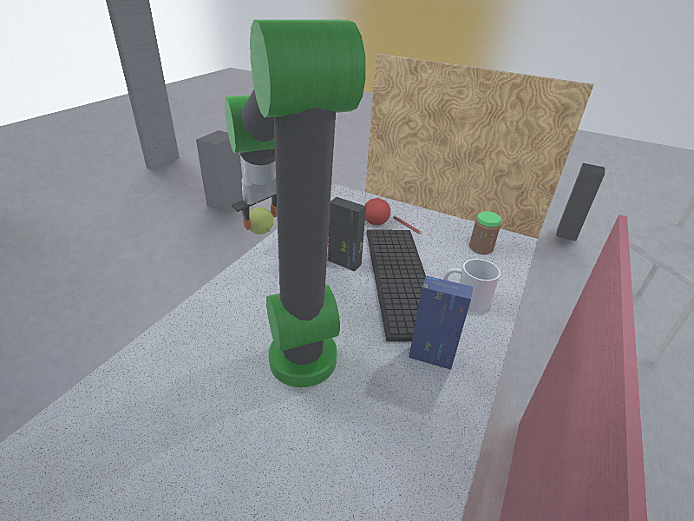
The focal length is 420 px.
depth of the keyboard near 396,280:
41.2 in
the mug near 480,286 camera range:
37.4 in
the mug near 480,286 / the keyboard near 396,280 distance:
7.9 in
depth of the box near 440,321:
31.1 in
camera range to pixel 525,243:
49.1 in
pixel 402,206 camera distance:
55.1 in
